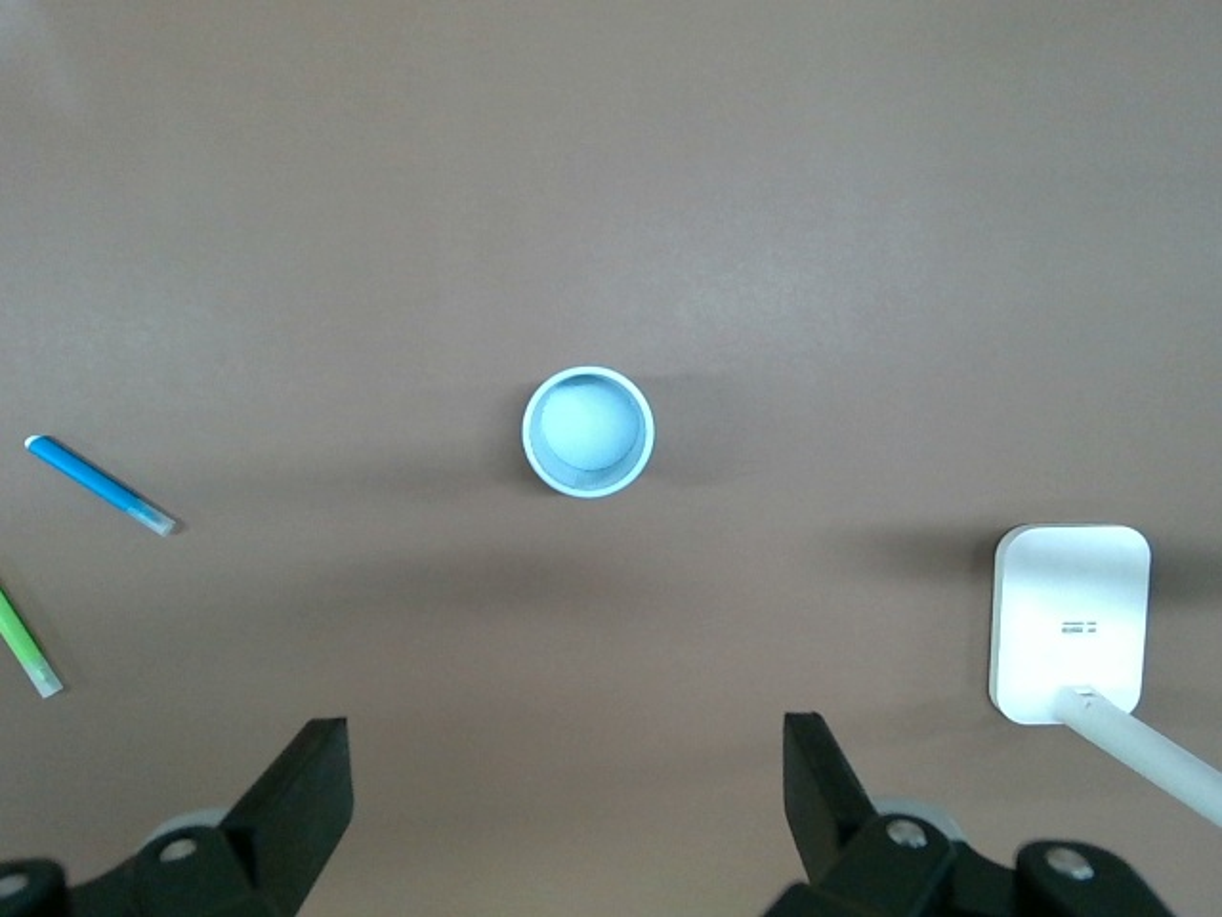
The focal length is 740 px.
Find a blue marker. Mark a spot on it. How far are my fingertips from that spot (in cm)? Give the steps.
Where the fingertips would meet: pixel (566, 730), depth ≈ 16.4 cm
Blue marker: pixel (44, 447), depth ≈ 59.5 cm
Forward = object depth − fingertip depth = 59.5 − 16.4 = 43.1 cm
Right of the fingertips ≈ -45.4 cm
Down from the fingertips ≈ -7.1 cm
Straight-line distance = √(forward² + right² + down²) = √(43.1² + (-45.4)² + (-7.1)²) = 63.0 cm
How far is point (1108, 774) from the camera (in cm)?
63.4
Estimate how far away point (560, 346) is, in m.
0.590
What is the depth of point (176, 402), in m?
0.601
